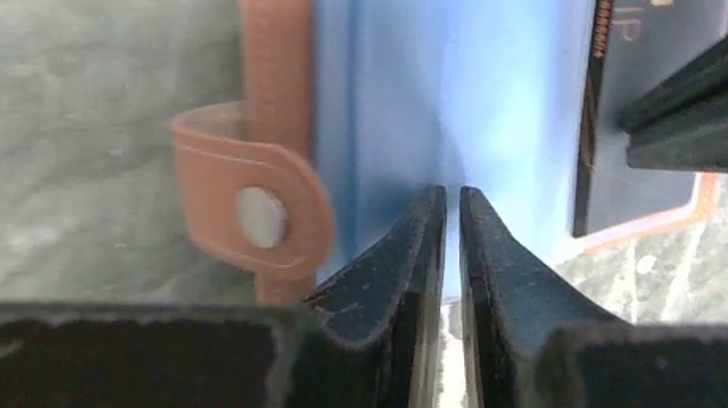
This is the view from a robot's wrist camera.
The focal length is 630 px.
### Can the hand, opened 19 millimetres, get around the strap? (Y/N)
N

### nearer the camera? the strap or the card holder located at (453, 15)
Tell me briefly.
The strap, I think.

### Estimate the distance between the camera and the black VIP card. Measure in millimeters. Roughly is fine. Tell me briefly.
It's 177 millimetres away.

